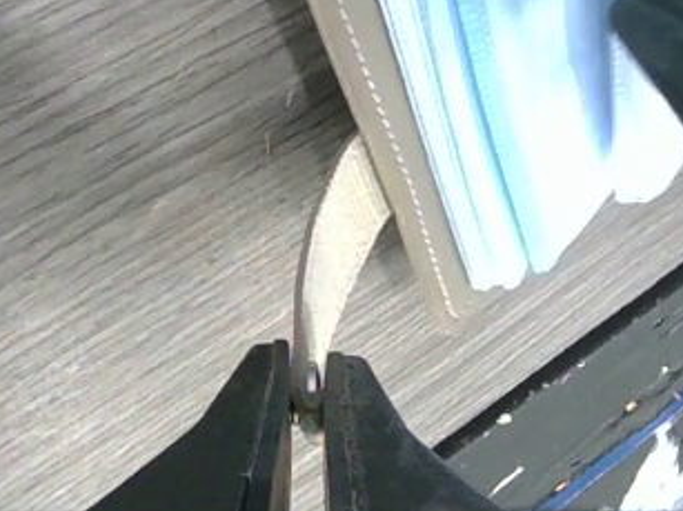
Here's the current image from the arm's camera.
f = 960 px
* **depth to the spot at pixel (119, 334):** 177 mm
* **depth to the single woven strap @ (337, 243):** 179 mm
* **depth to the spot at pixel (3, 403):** 168 mm
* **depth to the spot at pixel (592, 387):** 303 mm
